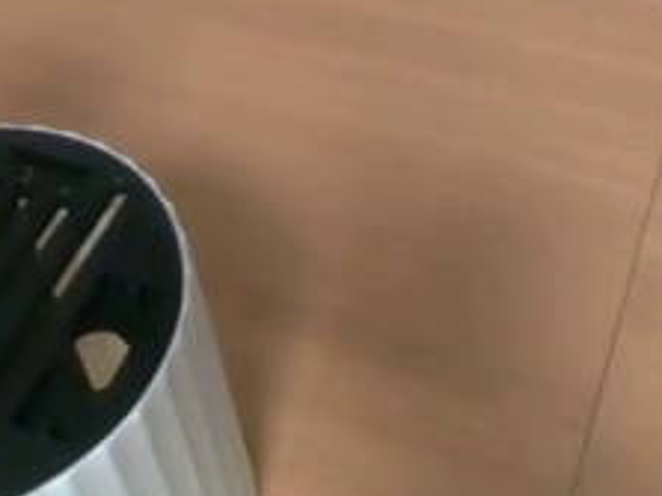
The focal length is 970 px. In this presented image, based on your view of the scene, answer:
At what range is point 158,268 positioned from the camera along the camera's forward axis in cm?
31.1

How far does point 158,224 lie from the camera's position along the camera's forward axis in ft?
1.04

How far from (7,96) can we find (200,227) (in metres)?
0.19

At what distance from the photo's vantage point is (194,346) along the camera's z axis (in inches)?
12.32

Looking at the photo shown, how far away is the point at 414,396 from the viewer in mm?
524

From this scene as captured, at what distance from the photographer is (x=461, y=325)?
55.1cm

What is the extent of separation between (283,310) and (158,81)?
0.704 ft

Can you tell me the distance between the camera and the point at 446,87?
2.175ft

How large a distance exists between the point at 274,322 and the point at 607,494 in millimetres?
195

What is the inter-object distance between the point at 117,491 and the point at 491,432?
0.27 metres

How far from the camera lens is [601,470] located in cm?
49.7

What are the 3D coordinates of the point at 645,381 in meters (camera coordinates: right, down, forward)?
(0.164, 0.070, 0.528)

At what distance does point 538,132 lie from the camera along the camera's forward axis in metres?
0.64

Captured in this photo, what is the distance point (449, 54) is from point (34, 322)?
44.6 centimetres

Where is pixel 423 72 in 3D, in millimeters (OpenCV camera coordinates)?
(61, -121, 674)

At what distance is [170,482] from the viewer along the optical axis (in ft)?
1.05

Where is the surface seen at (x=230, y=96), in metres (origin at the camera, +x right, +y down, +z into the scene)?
(-0.071, -0.104, 0.667)

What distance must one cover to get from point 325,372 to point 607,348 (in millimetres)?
154
